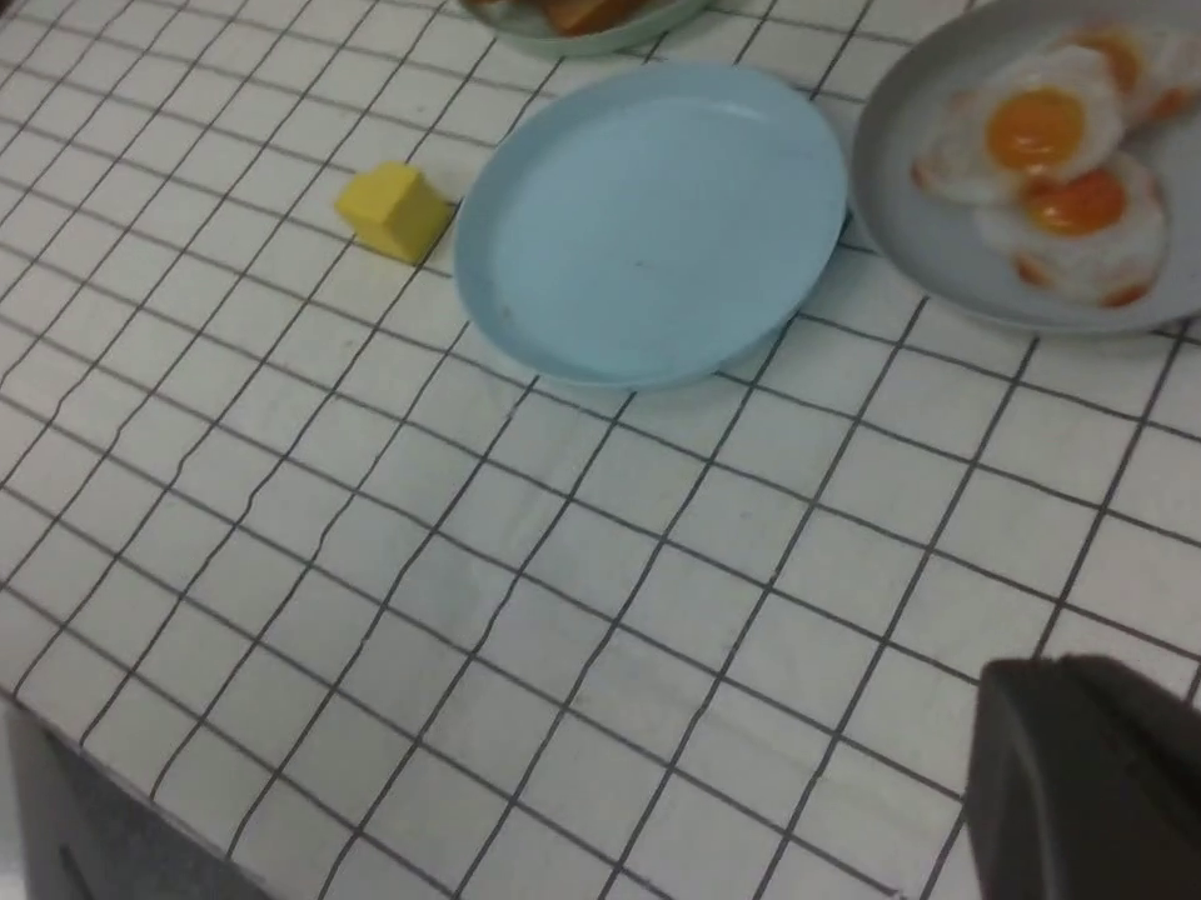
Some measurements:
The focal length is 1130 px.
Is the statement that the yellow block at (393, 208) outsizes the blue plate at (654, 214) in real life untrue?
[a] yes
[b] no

[a]

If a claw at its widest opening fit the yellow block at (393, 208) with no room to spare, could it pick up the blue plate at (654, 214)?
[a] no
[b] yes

[a]

